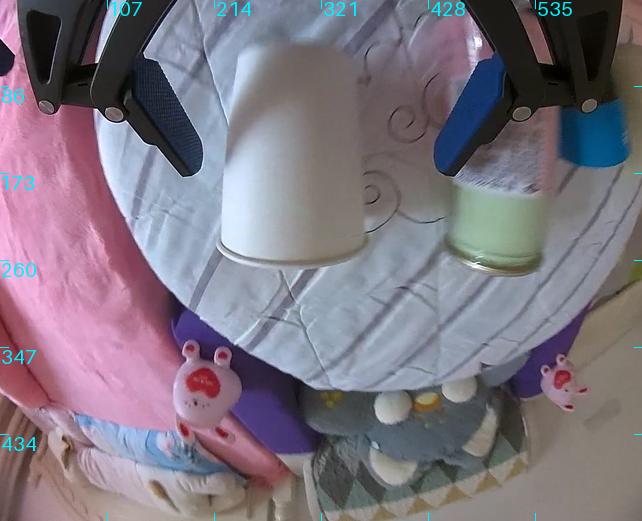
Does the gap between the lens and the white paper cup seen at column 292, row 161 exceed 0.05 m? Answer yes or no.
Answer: Yes.
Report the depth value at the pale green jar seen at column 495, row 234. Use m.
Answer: Approximately 0.118 m.
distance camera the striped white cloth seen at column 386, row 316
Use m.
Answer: Approximately 0.211 m.
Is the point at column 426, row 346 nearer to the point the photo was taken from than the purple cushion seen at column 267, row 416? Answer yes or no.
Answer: Yes.
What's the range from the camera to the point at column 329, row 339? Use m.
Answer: Approximately 0.221 m.
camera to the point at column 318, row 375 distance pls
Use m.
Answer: Approximately 0.249 m.
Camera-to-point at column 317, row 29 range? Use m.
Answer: Approximately 0.112 m.
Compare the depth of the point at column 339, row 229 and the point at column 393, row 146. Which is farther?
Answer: The point at column 393, row 146.
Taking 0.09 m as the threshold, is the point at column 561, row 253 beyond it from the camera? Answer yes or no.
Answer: Yes.
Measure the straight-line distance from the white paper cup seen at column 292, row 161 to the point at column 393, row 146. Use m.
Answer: Approximately 0.079 m.
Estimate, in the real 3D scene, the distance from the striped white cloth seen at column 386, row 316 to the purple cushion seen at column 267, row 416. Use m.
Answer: Approximately 0.464 m.
